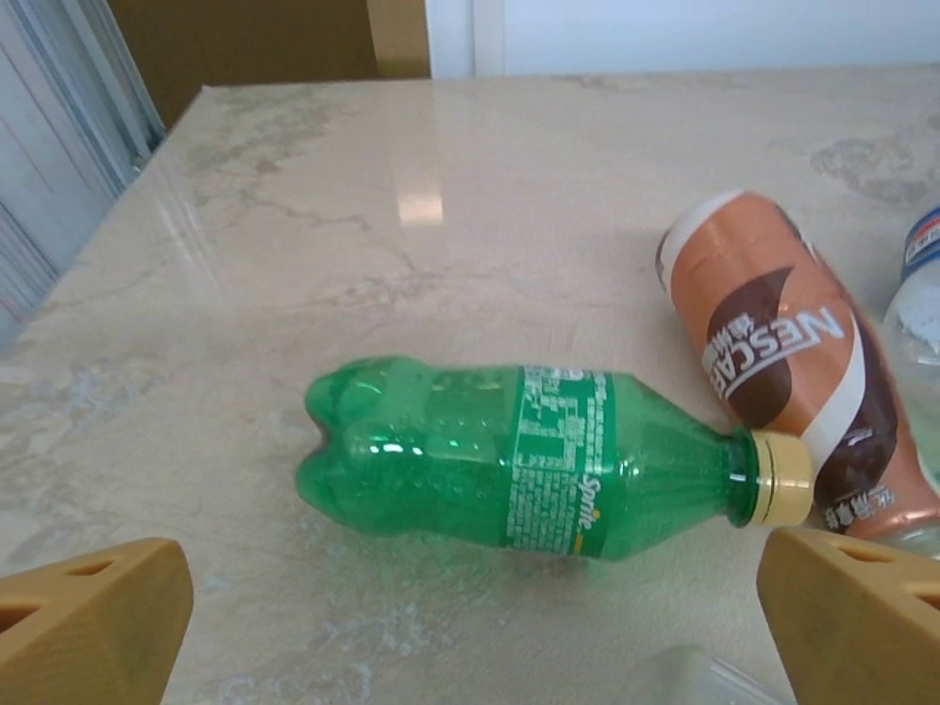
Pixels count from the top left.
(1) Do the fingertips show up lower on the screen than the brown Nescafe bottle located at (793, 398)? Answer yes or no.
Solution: yes
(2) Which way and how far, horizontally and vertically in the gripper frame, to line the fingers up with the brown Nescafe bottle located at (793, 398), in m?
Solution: right: 0.110 metres, then down: 0.028 metres
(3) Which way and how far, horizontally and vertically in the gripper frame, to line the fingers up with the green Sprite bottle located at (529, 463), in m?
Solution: right: 0.017 metres, then down: 0.030 metres
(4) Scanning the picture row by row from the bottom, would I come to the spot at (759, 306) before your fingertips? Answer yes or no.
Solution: no
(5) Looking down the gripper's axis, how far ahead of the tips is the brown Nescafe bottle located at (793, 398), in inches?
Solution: 3.8 inches
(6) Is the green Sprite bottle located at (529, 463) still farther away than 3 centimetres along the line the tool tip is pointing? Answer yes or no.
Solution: yes
